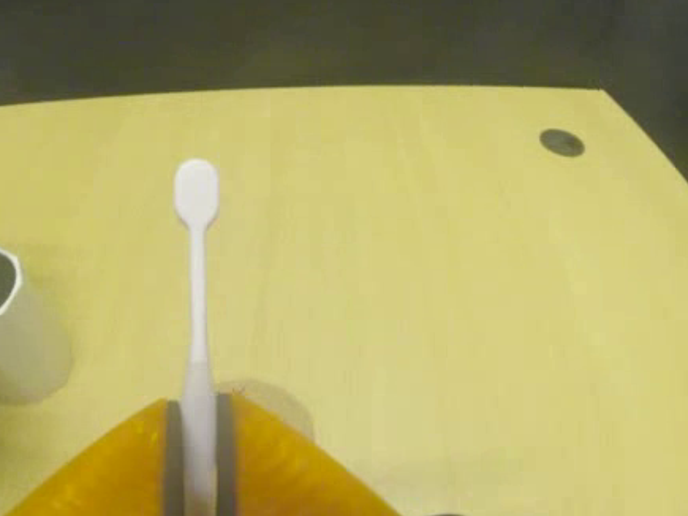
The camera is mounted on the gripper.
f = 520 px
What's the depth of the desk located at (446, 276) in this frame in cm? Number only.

36.2

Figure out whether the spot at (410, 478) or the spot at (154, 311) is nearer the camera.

spot at (410, 478)

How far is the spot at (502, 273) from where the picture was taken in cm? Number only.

36.6

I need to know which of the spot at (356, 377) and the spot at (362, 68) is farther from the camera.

spot at (362, 68)

